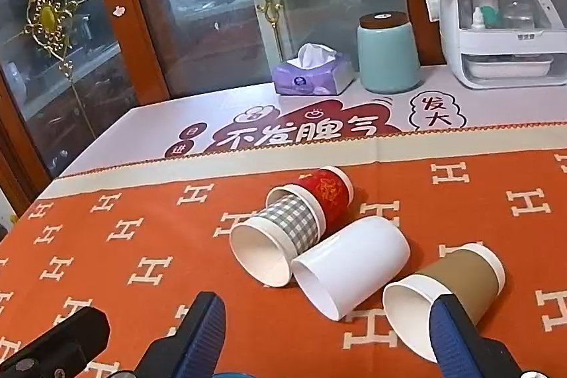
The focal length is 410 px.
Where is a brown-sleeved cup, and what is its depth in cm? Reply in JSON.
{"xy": [472, 275], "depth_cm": 28.9}
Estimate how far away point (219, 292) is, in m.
0.395
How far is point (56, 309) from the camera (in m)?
0.406
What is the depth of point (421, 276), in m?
0.290
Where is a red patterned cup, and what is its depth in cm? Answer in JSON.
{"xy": [325, 188], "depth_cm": 41.4}
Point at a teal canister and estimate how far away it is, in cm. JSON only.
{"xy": [388, 57], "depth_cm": 66.7}
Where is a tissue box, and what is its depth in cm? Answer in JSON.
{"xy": [329, 77], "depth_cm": 72.4}
